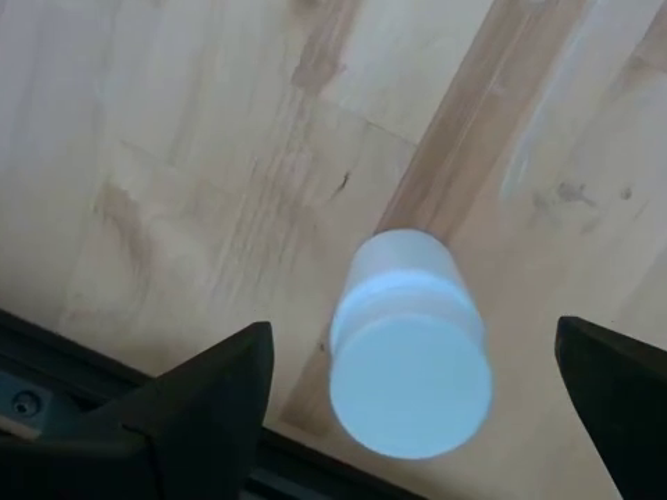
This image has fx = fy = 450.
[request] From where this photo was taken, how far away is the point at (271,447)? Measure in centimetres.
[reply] 19
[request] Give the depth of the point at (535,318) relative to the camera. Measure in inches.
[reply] 7
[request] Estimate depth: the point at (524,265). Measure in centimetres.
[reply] 17
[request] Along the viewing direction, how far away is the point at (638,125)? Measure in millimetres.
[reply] 148
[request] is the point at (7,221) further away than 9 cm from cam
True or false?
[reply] True
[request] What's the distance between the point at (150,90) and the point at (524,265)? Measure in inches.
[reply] 6
